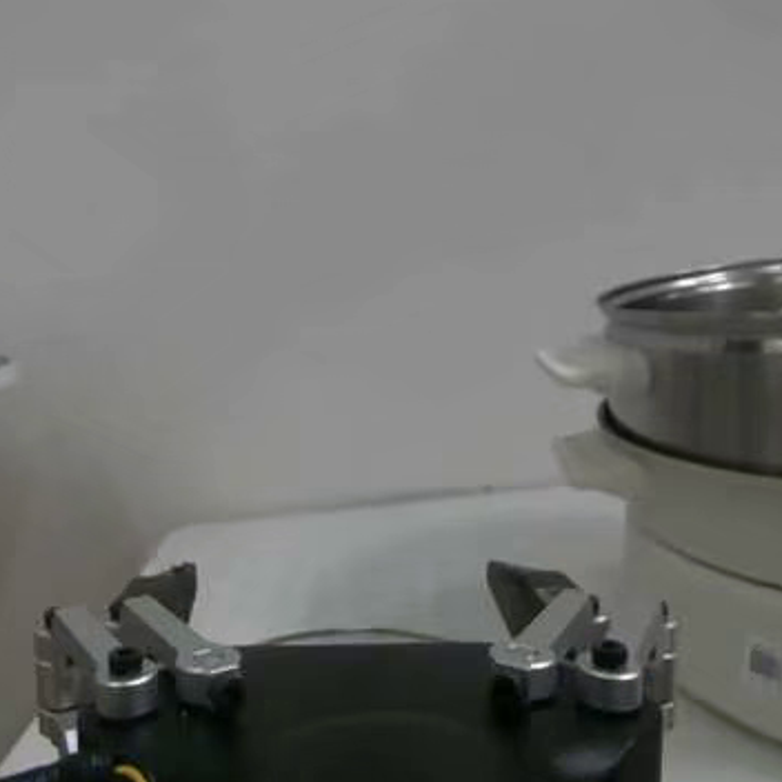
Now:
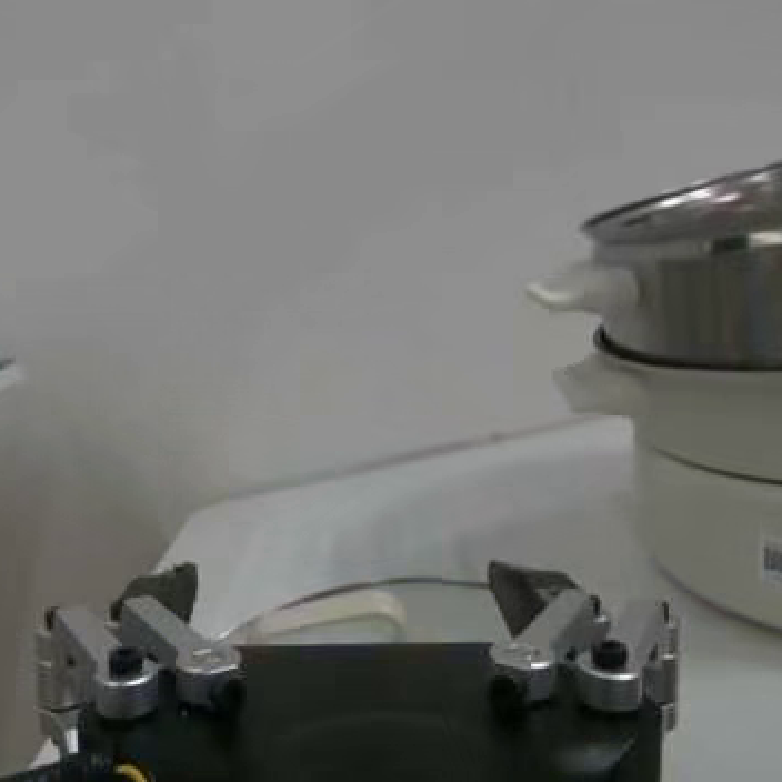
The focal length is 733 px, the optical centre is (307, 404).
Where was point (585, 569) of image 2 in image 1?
hidden
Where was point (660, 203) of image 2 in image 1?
[676, 282]
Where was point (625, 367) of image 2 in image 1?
[626, 448]
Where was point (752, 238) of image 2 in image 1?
[767, 344]
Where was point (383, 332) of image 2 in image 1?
[383, 372]
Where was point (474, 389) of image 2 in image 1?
[467, 439]
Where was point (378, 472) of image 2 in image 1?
[363, 511]
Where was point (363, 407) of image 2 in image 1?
[355, 445]
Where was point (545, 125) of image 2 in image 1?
[565, 187]
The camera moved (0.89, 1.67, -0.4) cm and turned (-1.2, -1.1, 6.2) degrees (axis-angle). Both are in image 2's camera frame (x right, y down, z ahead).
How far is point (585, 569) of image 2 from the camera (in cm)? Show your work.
Same point in image 1: hidden, so can't triangulate
Depth ≈ 48.5 cm
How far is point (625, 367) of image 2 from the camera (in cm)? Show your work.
Same point in image 1: (626, 448)
Lens distortion: small
With the camera's turn undone = (626, 448) rotated by (1.2, 1.1, -6.2) degrees = (645, 397)
Shift in y = 397 − 367 = 30 px
Pixels from centre = 397 − 404 = -7 px
Depth = (focal length × move down − pixels from centre × move ahead) ÷ shift = (733 × 1.67 − (-7) × (-0.4)) ÷ 30 = (1224.11 − 2.8) ÷ 30 = 1221.31 ÷ 30 = 40.7 cm
